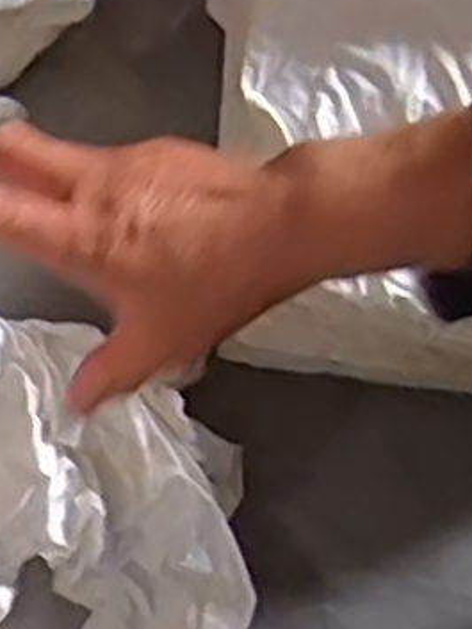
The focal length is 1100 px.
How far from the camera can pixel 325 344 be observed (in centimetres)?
60.2

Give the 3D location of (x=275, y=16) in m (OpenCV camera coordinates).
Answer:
(0.021, -0.161, 0.592)

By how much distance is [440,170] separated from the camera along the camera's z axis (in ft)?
1.27

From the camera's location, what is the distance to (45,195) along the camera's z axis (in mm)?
416

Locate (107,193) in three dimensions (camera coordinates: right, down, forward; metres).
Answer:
(-0.049, -0.046, 0.416)

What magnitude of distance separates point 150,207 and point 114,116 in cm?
29.6

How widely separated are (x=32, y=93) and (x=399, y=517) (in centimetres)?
34.2

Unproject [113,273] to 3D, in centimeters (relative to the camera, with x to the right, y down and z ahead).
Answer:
(-4.6, -1.5, 41.2)

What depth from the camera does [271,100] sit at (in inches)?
22.72

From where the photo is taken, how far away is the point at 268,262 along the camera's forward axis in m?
0.41

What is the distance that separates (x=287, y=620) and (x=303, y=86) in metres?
0.30

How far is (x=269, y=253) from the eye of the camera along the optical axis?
1.335ft

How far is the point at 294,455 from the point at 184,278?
0.886 ft

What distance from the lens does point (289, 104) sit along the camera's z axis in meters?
0.57

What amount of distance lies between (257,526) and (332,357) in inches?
4.25

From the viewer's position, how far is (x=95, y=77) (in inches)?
26.78

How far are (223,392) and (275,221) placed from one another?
0.26 meters

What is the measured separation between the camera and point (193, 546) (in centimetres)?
59.9
